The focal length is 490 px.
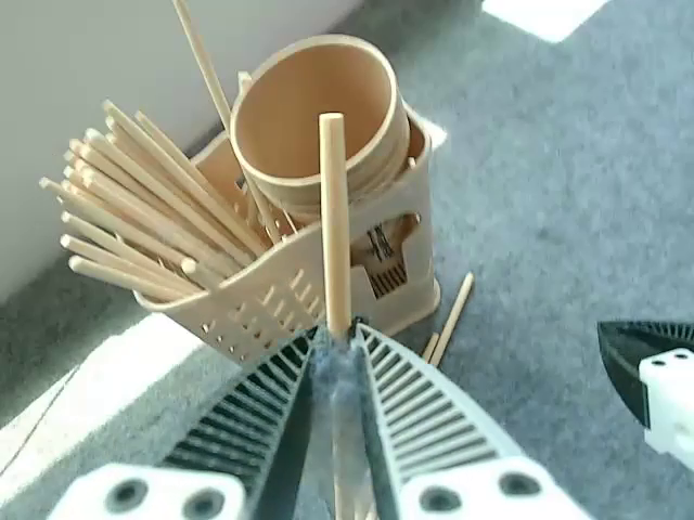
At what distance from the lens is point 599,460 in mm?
286

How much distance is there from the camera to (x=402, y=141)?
205mm

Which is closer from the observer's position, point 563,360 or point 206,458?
point 206,458

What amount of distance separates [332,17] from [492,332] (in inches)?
14.71

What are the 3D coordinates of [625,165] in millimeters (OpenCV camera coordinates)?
(213, -72, 374)

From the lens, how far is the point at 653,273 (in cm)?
33.2

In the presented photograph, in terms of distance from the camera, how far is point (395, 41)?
1.613ft

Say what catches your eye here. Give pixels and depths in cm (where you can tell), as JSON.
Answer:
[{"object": "cups", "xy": [315, 108]}, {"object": "basket", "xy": [303, 293], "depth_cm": 25.1}]

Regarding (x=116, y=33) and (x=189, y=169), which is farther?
(x=116, y=33)

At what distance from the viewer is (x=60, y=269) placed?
445 mm

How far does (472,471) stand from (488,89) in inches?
16.49

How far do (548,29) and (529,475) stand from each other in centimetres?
47.9

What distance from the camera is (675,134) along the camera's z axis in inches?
14.86

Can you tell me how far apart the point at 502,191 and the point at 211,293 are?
261 millimetres

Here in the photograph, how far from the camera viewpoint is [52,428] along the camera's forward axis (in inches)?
14.51

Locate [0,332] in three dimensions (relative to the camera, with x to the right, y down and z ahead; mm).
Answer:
(-299, 63, 424)

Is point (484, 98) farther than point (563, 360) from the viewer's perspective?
Yes

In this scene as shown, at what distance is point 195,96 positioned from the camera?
1.509 feet
